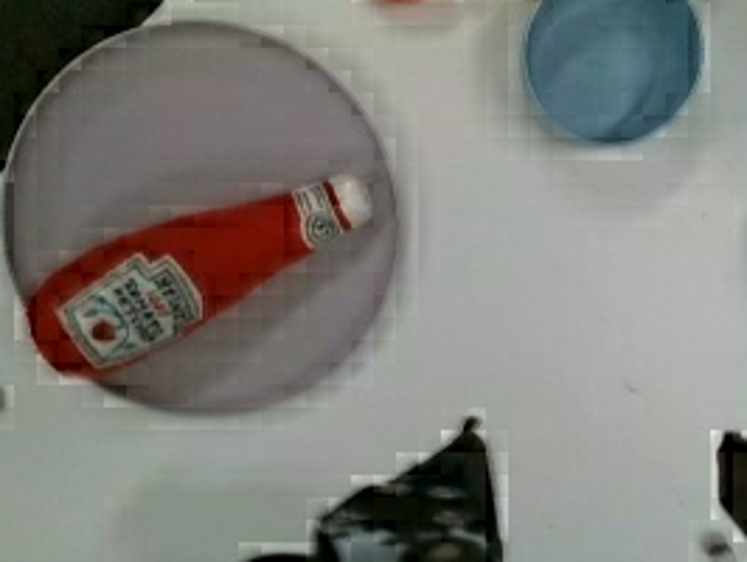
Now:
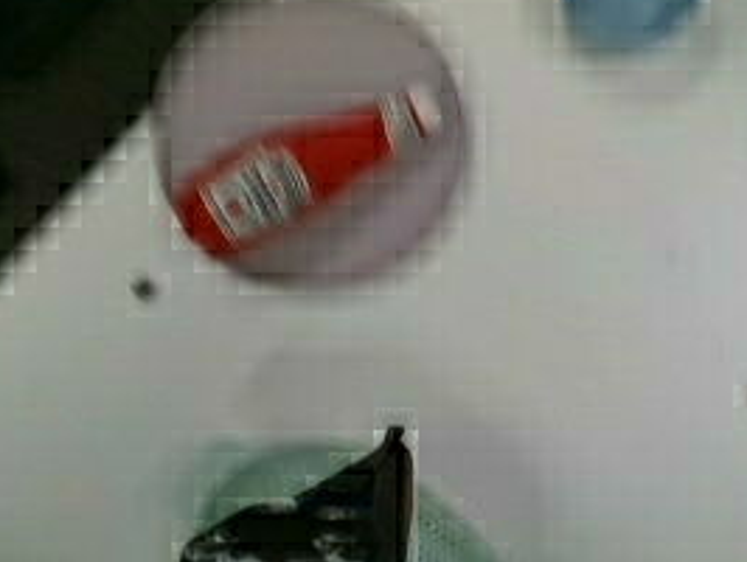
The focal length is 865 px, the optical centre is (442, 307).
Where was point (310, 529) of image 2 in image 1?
on the gripper
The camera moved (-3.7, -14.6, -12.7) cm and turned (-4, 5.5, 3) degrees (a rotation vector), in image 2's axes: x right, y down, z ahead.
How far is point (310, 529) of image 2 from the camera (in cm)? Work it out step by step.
In image 1: it moves with the camera, so can't triangulate
Depth ~ 12.0 cm
